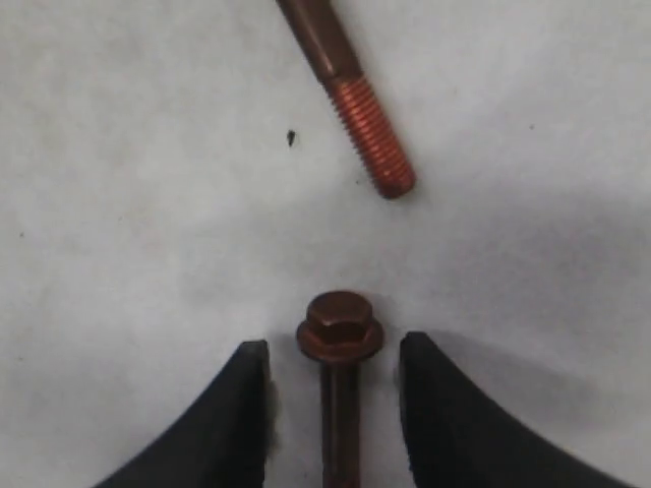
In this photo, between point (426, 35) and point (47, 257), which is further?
point (47, 257)

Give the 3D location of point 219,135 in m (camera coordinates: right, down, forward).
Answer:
(-0.025, -0.019, 0.111)

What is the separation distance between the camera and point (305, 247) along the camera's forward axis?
11.7 cm

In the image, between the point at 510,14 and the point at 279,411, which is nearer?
the point at 510,14

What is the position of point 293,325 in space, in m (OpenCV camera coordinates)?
(-0.009, 0.026, 0.124)

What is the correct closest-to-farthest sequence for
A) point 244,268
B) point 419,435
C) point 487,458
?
point 487,458
point 419,435
point 244,268

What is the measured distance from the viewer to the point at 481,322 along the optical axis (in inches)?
4.68

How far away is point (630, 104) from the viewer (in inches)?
4.04

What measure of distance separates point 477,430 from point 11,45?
122 mm

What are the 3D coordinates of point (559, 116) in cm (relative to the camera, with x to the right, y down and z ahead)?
(4.9, -2.2, 10.4)

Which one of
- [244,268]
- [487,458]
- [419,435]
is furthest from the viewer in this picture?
[244,268]

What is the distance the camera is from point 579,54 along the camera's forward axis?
3.98 inches

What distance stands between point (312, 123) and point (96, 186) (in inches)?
2.12

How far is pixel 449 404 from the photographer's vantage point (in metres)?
0.084

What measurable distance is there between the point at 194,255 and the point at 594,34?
3.91 inches

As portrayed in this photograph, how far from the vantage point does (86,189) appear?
11.8cm

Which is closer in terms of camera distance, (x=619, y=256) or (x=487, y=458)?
(x=487, y=458)

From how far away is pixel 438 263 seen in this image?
0.379ft

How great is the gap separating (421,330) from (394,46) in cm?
6.6

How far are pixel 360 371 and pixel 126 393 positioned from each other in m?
0.063

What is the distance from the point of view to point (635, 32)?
9.9 cm

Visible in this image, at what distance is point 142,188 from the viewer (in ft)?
0.382

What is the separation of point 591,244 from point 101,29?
0.386 ft
